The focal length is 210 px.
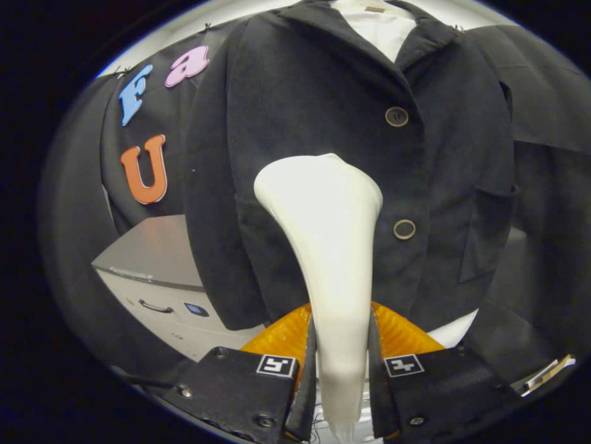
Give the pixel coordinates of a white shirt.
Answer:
(378, 28)

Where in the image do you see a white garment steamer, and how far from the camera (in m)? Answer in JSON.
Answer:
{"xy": [328, 244], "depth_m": 0.117}

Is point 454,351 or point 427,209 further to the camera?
point 427,209

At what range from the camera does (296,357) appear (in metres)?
0.075

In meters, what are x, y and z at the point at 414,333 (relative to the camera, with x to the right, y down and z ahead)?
(0.057, 0.068, 0.078)

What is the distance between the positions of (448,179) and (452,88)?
0.410 feet

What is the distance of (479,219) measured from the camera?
15.5 cm

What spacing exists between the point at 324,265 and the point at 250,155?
12.2 centimetres

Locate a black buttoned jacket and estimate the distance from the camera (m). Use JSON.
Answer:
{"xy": [314, 104], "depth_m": 0.151}

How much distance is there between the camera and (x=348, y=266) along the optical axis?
11.4 centimetres

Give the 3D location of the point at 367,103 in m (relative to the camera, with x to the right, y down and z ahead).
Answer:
(0.056, -0.121, 0.144)

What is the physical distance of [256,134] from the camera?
163mm

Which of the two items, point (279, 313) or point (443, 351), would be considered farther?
point (279, 313)

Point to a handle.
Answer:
(156, 308)

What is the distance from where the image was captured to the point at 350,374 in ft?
0.277

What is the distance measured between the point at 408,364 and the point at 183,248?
0.375 meters

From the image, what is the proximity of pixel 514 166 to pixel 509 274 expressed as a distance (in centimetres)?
72.5

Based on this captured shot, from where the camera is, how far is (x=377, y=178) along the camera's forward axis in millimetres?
163

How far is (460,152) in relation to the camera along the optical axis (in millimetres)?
143

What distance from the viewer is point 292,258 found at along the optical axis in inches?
7.48

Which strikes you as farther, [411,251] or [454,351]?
[411,251]
